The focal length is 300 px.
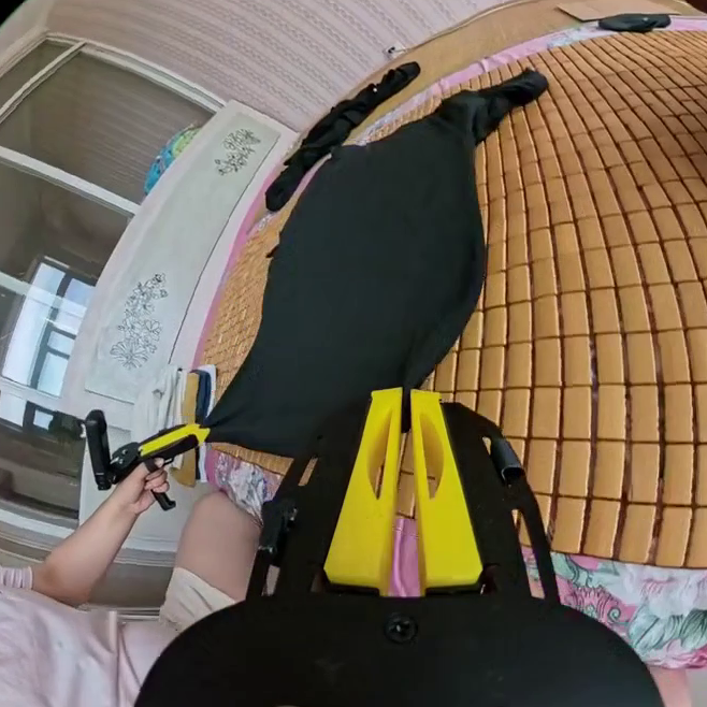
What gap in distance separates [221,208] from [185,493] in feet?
4.432

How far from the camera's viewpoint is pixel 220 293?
4.106ft

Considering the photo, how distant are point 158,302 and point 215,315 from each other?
30.2 centimetres

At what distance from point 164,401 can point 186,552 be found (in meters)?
0.385

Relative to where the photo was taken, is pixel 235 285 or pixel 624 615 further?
pixel 235 285

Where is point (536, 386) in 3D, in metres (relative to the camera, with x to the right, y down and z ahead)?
(0.139, 0.022, 0.200)

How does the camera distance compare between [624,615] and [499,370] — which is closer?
[624,615]

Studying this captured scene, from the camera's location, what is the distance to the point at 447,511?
64mm

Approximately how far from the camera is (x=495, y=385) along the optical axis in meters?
0.227

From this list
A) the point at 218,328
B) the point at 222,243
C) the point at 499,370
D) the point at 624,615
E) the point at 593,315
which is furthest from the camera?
the point at 222,243

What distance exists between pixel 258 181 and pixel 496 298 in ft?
5.599

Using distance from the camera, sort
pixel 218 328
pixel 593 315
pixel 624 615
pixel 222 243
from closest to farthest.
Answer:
pixel 624 615 → pixel 593 315 → pixel 218 328 → pixel 222 243

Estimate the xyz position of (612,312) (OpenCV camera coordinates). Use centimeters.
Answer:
(19.1, -3.8, 17.0)

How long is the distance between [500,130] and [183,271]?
4.445 ft

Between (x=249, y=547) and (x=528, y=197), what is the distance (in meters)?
0.738

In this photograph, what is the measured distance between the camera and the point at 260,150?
156.0cm

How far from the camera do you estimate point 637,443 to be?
131 millimetres

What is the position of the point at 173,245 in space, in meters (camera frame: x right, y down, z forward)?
(-0.849, -0.514, 1.258)

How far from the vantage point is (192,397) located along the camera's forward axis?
0.757 metres

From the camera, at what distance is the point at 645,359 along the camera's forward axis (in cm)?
14.3

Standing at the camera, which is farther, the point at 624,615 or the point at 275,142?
the point at 275,142

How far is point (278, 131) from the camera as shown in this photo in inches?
64.66

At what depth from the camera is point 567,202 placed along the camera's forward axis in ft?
0.756
